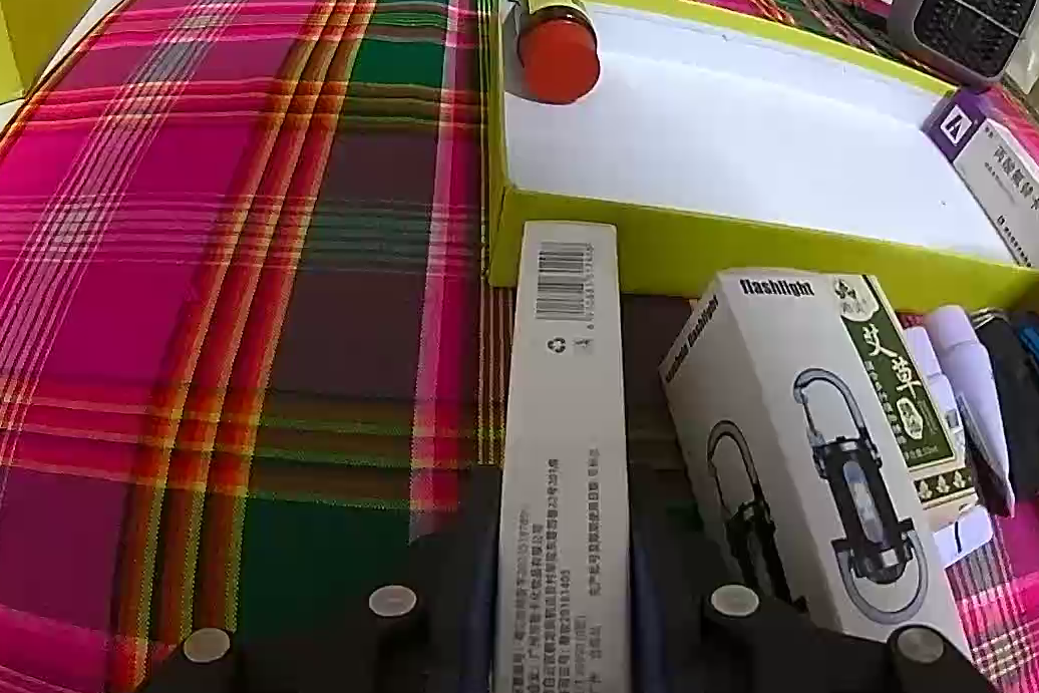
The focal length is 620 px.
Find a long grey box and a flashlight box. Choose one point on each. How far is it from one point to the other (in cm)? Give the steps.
Long grey box: pixel (566, 521), depth: about 10.0 cm
Flashlight box: pixel (811, 440), depth: about 10.5 cm
Offset in the image plane: about 4.7 cm
Depth offset = 10.5 - 10.0 = 0.5 cm
Distance = sqrt(offset in the image plane^2 + depth offset^2) = sqrt(4.7^2 + 0.5^2) = 4.7 cm
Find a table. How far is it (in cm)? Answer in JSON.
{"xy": [169, 320], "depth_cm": 14.0}
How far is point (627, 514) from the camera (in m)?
0.101
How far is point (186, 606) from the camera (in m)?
0.101
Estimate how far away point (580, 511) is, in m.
0.101
